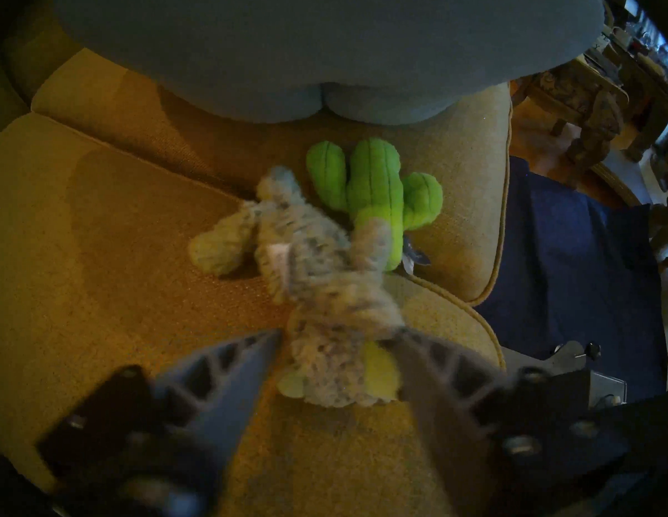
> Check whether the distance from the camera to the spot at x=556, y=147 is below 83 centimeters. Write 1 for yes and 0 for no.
0
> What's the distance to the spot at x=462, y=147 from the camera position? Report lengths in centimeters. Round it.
25 centimeters
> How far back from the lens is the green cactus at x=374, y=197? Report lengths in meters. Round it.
0.18 meters
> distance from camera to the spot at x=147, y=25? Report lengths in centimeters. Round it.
8 centimeters
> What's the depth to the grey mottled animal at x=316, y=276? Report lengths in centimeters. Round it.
11 centimeters
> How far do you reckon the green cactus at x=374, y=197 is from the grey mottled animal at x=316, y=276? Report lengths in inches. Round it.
4 inches
